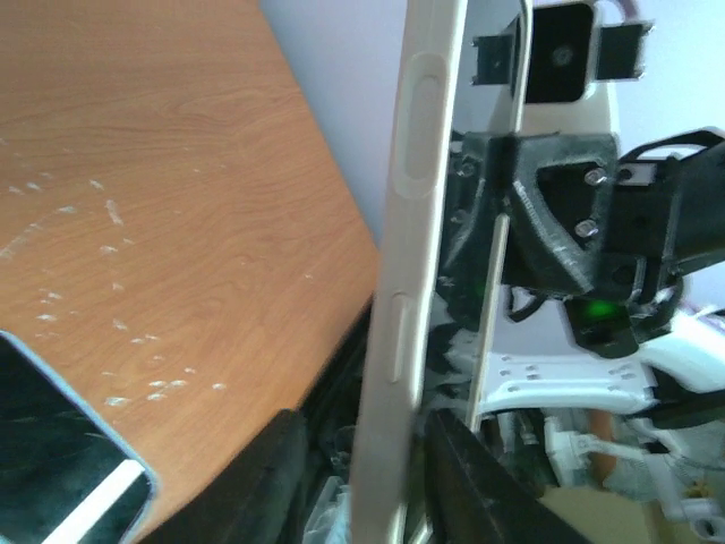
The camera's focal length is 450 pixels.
Prompt: Need depth of pixel column 395, row 374 from the camera. Answer in centimeters. Tell me briefly.
Response: Somewhere near 8.6 centimeters.

Prompt: Out of pixel column 91, row 336 and pixel column 697, row 126, which one is the farther away? Tell me briefly.
Response: Pixel column 697, row 126, I'd say.

Prompt: please estimate depth for pixel column 170, row 370
Answer in centimeters. Tell me briefly.
Response: Pixel column 170, row 370 sits about 34.6 centimeters away.

Prompt: In this picture, how far from the camera is pixel column 636, row 109? Answer in centimeters. Tell me briefly.
Response: Roughly 60.2 centimeters from the viewpoint.

